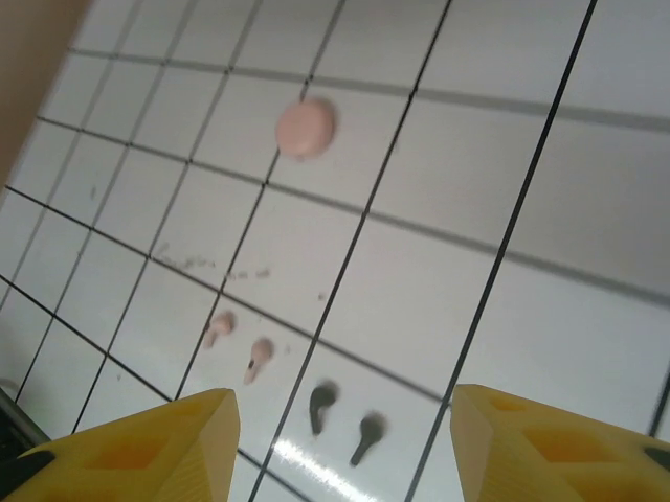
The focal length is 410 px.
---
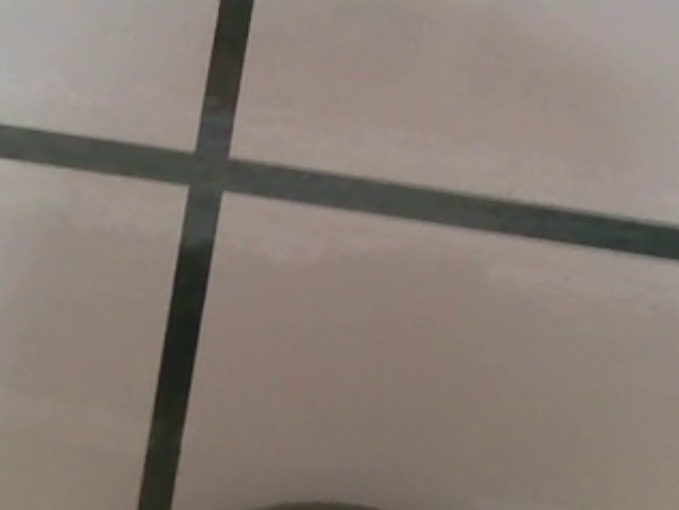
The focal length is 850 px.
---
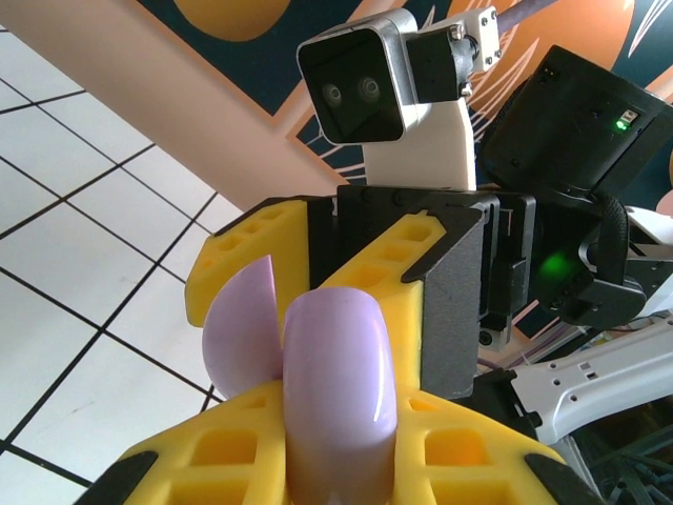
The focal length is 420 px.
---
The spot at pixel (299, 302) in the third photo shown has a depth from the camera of 3.1 inches.
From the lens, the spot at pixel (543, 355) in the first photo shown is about 9.4 inches away.
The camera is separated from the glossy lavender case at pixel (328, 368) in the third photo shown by 2.7 inches.
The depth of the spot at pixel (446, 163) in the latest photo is 6.4 inches.
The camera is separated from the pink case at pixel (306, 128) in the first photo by 13.1 inches.
